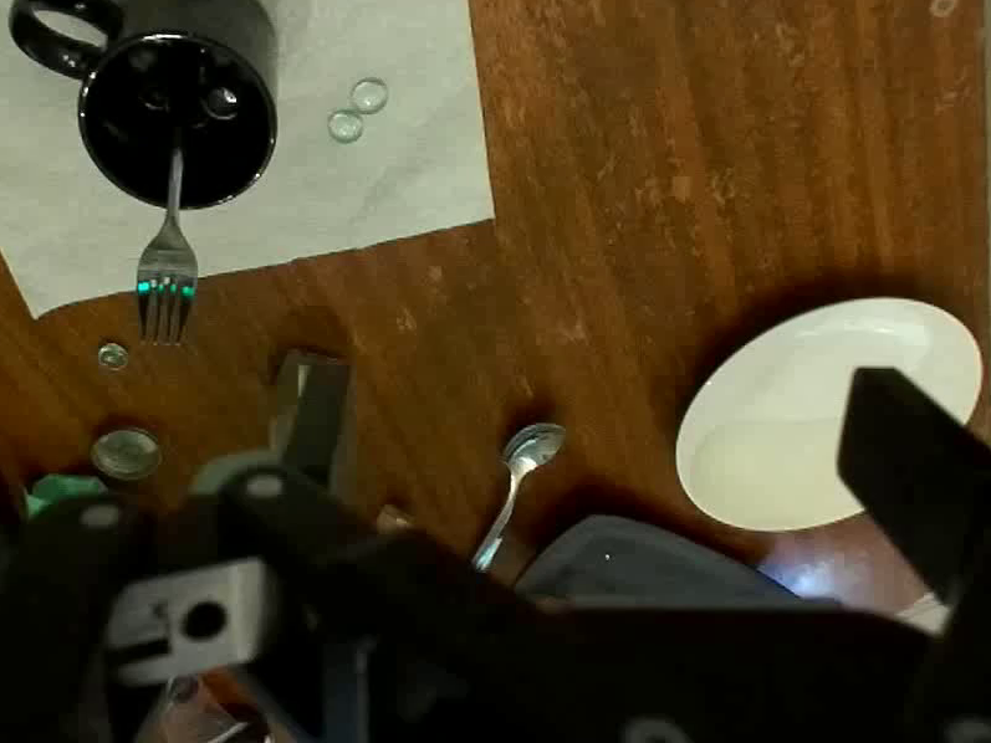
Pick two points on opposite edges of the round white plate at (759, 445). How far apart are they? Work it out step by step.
Real size ≈ 21.5 cm
Edge pixels: (704, 511), (940, 309)
Apparent size = √((940 - 704)² + (511 - 309)²) = 311 px
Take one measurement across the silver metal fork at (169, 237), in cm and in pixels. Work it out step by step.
Real size ≈ 9.4 cm
Edge pixels: (162, 341), (177, 138)
Apparent size = √((177 - 162)² + (341 - 138)²) = 204 px
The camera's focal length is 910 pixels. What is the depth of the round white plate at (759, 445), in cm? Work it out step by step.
Depth = focal length × real size / apparent size = 910 × 21.5 / 311 = 62.9 cm
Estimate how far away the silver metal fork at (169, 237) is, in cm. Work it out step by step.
Depth = focal length × real size / apparent size = 910 × 9.4 / 204 = 41.9 cm
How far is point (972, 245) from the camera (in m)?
0.60
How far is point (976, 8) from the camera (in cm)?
50.8
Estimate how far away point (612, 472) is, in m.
0.69
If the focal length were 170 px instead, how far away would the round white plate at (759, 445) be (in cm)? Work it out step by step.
Depth = focal length × real size / apparent size = 170 × 21.5 / 311 = 11.8 cm
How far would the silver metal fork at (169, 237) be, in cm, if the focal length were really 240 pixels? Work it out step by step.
Depth = focal length × real size / apparent size = 240 × 9.4 / 204 = 11.1 cm
